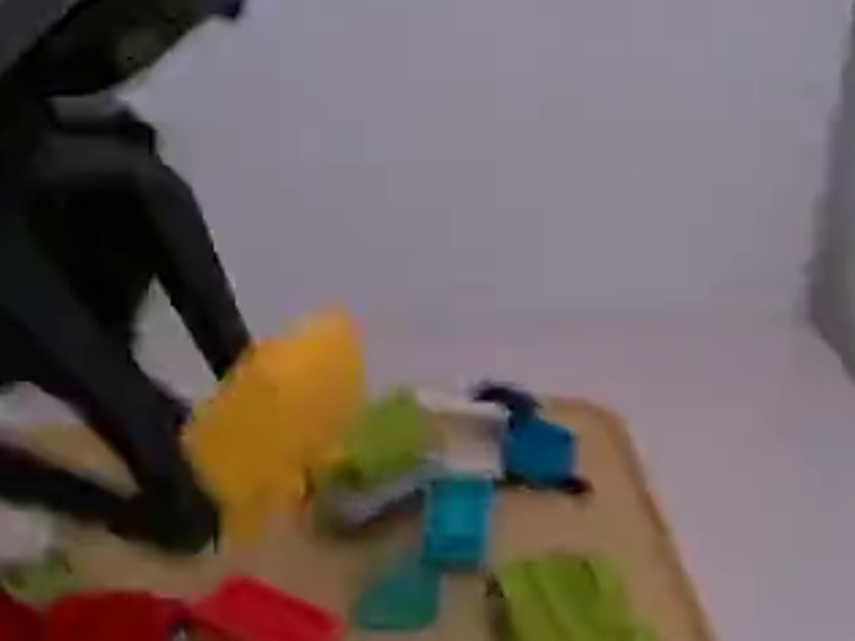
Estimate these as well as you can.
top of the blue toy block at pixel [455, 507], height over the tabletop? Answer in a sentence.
It reaches 25 millimeters.
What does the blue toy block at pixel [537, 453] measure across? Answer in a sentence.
My estimate is 39 millimeters.
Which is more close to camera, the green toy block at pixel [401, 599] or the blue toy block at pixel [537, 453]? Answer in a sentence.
The closer one is the green toy block.
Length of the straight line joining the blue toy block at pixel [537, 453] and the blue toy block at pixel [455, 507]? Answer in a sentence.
It comes to 66 millimeters.
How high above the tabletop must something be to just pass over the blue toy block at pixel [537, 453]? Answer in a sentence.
It reaches 31 millimeters.
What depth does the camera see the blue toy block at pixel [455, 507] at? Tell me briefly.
546 millimeters, roughly.
